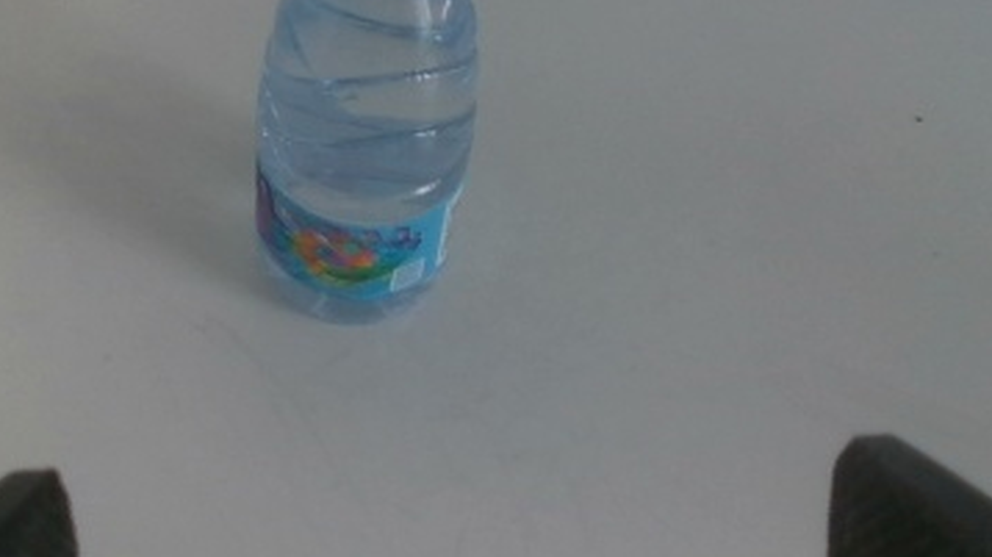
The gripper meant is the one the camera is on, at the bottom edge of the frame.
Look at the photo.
(1) What's the z-distance of the bottle from the camera?
1: 13 in
2: 23 in
Solution: 1
